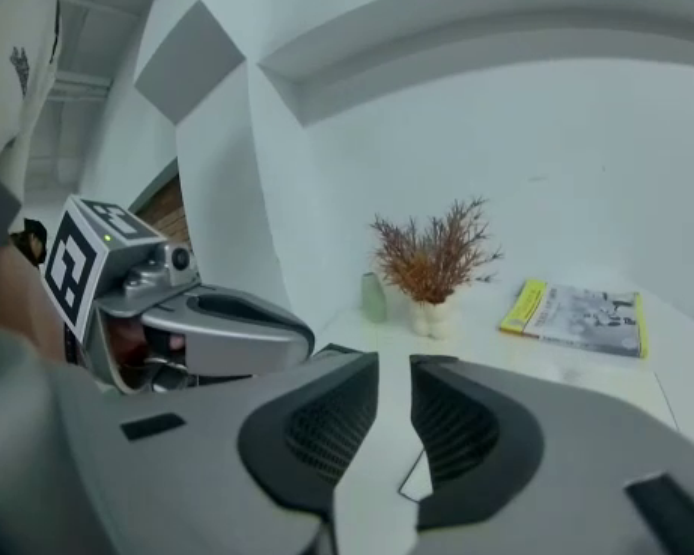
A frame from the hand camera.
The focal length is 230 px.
Q: Given pixel 292,245 and the yellow booklet @ 581,313, return the one farther from the camera.
A: Pixel 292,245.
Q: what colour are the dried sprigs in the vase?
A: they're a reddish brown.
Q: What is the distance between the camera and pixel 255,113 (centimetres)?
A: About 44.3cm from the camera.
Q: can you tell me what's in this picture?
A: a gripper's two jaws point at a white surface holding a small vase of dried sprigs, a pale green object and a magazine, with another gripper carrying black and white markers on the left.
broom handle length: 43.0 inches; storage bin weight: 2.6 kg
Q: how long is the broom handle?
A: the broom handle is 43.0 inches long.
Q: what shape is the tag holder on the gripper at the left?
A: it's shaped like a cube.
Q: What's the spatial distance between the yellow booklet @ 581,313 and pixel 530,227 (centimetres)?
A: ~22.0cm
Q: I'd like the distance from the camera to pixel 593,128. Measure in centimetres.
A: Maybe 24.8cm.
